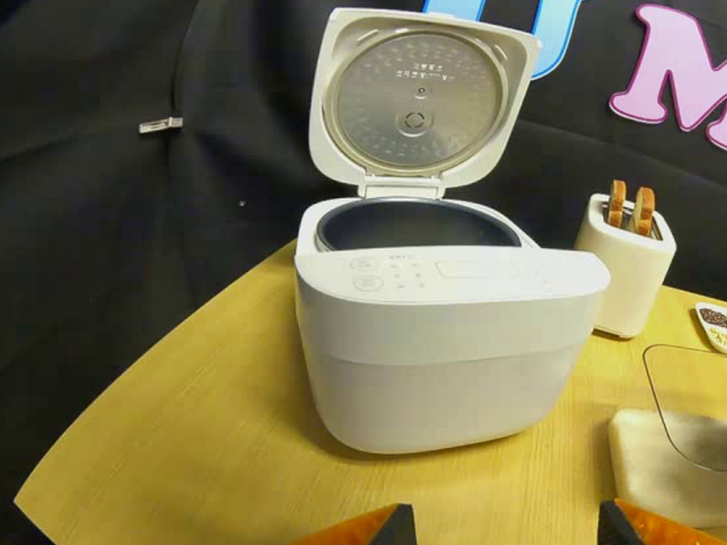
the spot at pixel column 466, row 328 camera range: 25 cm
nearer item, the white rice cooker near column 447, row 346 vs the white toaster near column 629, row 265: the white rice cooker
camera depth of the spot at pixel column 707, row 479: 23 cm
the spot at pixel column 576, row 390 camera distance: 40 cm
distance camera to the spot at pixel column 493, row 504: 28 cm
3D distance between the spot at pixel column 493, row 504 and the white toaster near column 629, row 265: 36 cm
